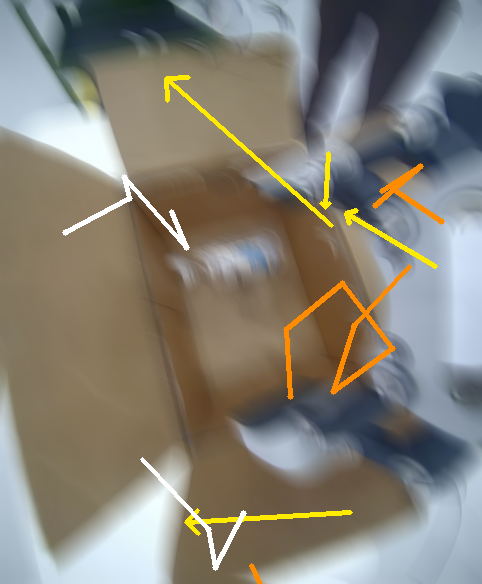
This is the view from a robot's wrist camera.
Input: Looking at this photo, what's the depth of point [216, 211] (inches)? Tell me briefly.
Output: The camera sees point [216, 211] at a depth of 13.8 inches.
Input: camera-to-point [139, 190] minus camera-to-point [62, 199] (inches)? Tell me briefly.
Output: The front-to-back separation from point [62, 199] back to point [139, 190] is 2.9 inches.
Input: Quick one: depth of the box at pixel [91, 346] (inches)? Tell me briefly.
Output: In camera coordinates, the box at pixel [91, 346] has a depth of 6.7 inches.
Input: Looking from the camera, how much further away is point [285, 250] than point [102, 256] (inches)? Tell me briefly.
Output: The front-to-back separation from point [102, 256] back to point [285, 250] is 8.3 inches.
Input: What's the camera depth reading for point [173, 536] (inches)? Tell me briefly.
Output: Relative to the camera, point [173, 536] sits at a depth of 4.9 inches.
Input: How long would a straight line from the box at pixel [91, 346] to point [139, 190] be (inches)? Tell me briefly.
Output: The real-world distance between the box at pixel [91, 346] and point [139, 190] is approximately 7.5 inches.
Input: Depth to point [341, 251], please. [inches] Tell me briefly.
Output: Relative to the camera, point [341, 251] sits at a depth of 10.2 inches.
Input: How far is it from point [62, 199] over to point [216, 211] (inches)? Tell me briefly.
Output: The direct distance between point [62, 199] and point [216, 211] works out to 8.2 inches.
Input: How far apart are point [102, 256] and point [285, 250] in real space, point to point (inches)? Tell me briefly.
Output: A straight line from point [102, 256] to point [285, 250] would be 12.0 inches long.
